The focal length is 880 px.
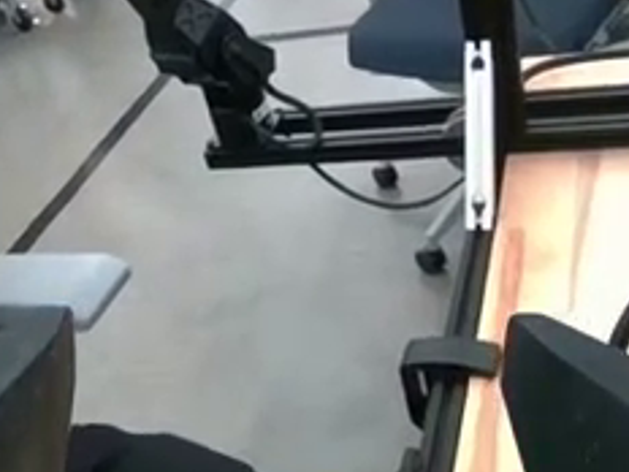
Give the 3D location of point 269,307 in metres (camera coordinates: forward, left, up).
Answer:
(2.143, 0.115, -0.173)

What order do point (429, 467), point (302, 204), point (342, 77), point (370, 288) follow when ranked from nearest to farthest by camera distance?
point (429, 467), point (370, 288), point (302, 204), point (342, 77)

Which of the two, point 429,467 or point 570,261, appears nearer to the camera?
point 429,467

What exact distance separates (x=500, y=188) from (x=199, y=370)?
1.371 metres

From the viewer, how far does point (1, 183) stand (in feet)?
9.920

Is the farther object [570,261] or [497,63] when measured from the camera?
[497,63]

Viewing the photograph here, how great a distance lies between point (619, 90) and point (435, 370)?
1.179 feet

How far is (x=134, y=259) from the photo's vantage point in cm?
244.8

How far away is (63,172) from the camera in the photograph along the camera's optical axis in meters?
2.998

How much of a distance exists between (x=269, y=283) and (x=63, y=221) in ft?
2.827

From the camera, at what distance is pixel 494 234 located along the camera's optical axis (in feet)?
2.308

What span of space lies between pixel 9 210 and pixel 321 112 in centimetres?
222.2

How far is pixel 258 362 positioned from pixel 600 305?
4.675 feet

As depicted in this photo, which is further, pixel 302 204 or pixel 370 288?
pixel 302 204

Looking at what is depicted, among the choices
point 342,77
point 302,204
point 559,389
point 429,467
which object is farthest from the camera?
point 342,77

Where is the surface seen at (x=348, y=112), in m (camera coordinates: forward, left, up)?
(0.876, -0.031, 0.123)

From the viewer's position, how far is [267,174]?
2677 mm

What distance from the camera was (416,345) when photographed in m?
0.603

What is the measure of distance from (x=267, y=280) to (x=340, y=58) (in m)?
1.110

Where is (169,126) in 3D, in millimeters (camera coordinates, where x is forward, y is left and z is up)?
(3134, 531, 398)

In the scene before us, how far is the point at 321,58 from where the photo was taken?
308.4cm

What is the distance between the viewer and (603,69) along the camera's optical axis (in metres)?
0.864

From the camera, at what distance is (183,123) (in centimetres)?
313.3
